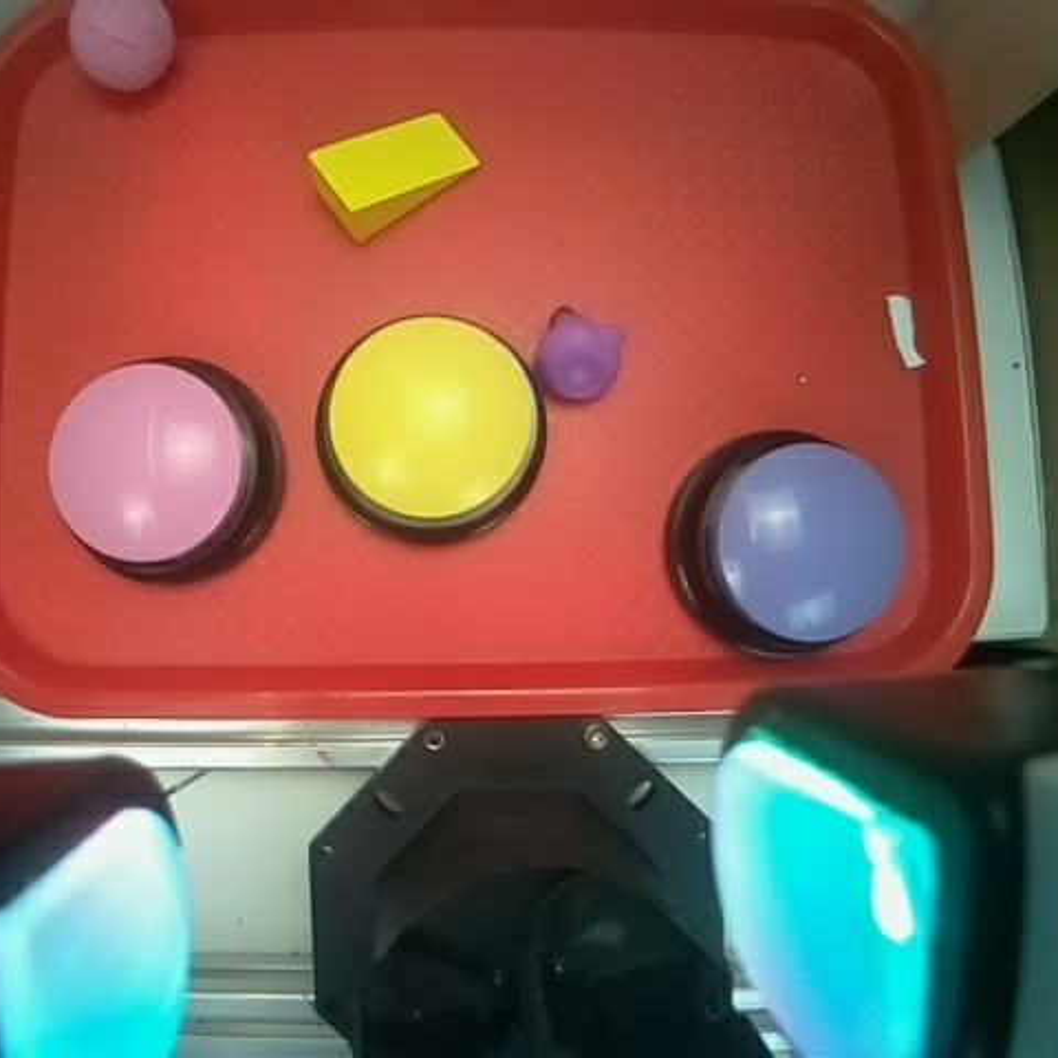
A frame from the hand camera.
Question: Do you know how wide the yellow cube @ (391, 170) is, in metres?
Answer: About 0.034 m.

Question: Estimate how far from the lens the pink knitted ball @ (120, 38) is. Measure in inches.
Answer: 10.2 in.

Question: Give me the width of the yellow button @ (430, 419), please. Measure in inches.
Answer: I'd put it at 3.0 in.

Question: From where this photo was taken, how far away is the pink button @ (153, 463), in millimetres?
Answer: It's about 247 mm away.

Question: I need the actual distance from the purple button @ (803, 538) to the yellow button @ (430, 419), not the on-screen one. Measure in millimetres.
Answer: Best guess: 136 mm.

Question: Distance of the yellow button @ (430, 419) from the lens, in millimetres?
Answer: Its depth is about 249 mm.

